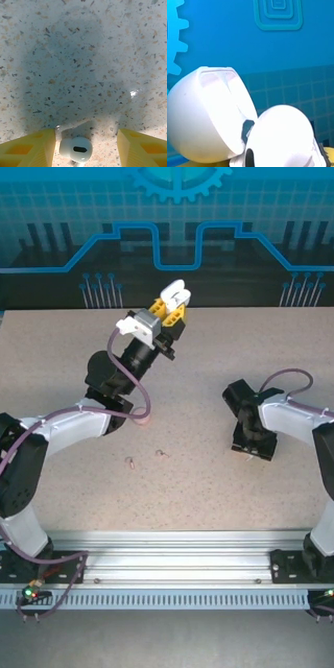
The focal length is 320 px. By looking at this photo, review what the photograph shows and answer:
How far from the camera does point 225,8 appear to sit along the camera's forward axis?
0.52 m

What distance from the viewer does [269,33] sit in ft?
1.87

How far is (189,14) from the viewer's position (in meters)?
0.49

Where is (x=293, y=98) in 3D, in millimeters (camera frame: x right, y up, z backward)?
(82, -28, -601)

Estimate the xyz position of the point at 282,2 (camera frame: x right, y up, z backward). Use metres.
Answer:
(0.062, 0.157, -0.590)

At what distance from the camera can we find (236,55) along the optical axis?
53.4 centimetres

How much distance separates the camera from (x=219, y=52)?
1.693 ft

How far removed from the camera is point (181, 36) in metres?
0.48

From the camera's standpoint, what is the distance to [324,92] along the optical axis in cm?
64.5

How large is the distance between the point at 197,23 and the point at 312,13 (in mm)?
255

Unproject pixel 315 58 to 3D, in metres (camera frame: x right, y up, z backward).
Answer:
(0.132, 0.051, -0.632)

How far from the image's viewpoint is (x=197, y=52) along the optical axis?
49.6 centimetres

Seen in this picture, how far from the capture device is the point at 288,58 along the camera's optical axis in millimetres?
596
